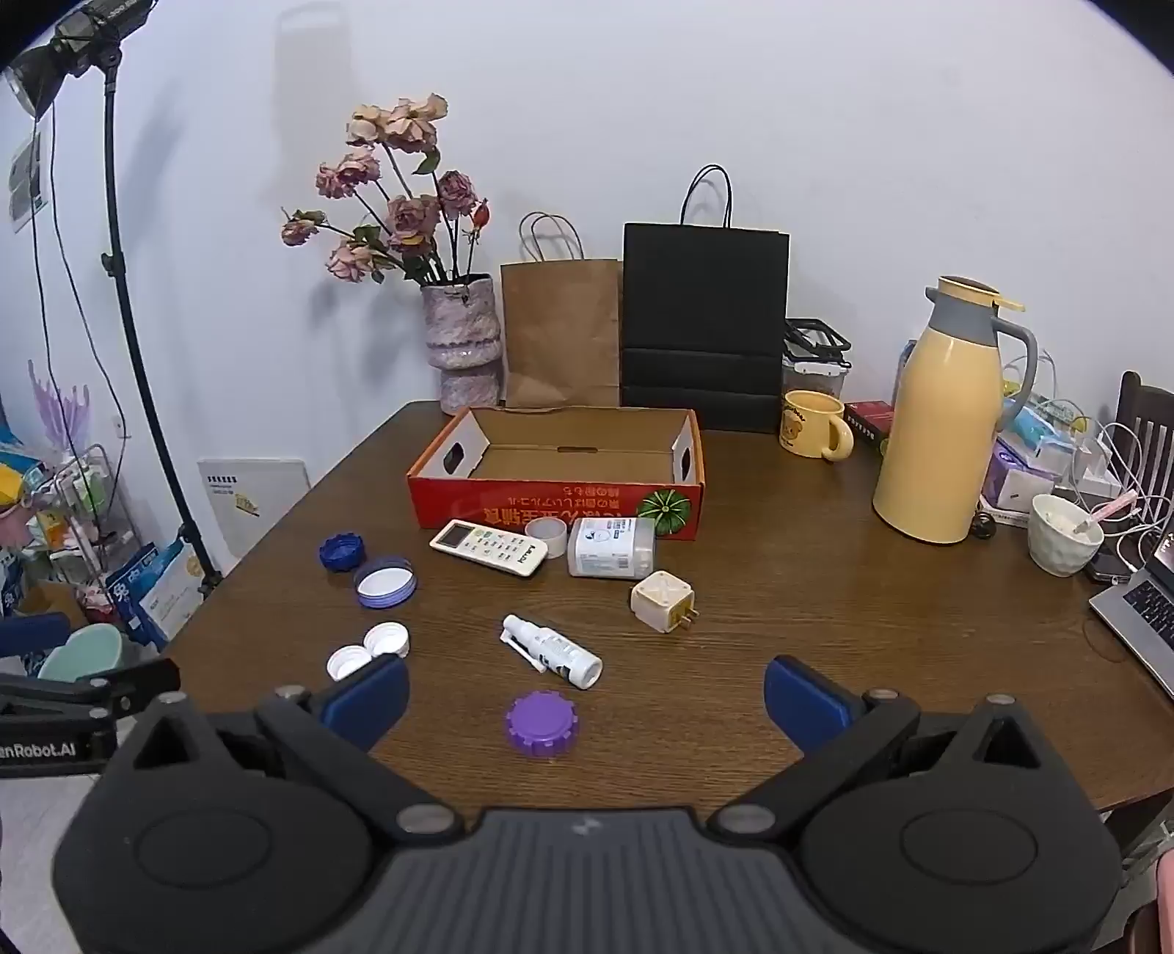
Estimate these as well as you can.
> If you guide a person facing the camera toward the white bowl seen at 1049,544 by clock directions, with 12 straight ahead, is it closer to 9 o'clock or 3 o'clock?
9 o'clock.
> Is the sign of range_to(the purple cap seen at 540,723) minus range_to(the white remote seen at 507,551) negative or positive?
Negative.
> Plotting raw top-origin pixel (x, y) centers on a standard y-up chart, which point sits nearer the chart's bottom, the white remote seen at 507,551 or the purple cap seen at 540,723?
The white remote.
